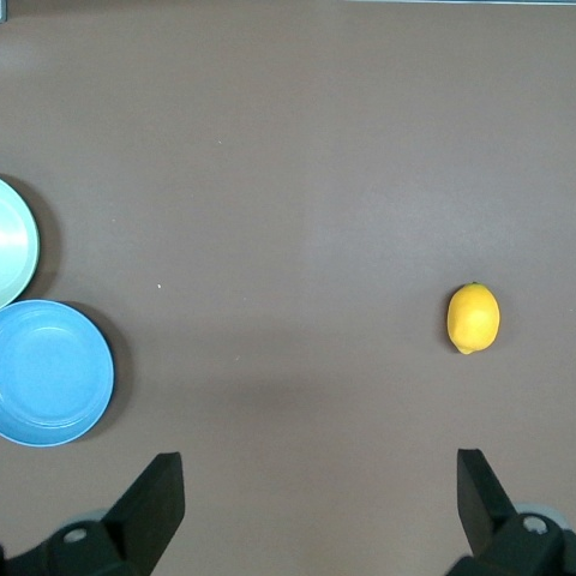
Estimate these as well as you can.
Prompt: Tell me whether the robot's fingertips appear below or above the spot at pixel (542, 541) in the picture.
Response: Above

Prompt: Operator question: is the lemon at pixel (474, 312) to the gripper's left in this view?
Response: No

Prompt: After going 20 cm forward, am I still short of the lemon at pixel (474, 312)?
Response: Yes

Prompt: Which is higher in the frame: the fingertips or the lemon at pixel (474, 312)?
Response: The lemon at pixel (474, 312)

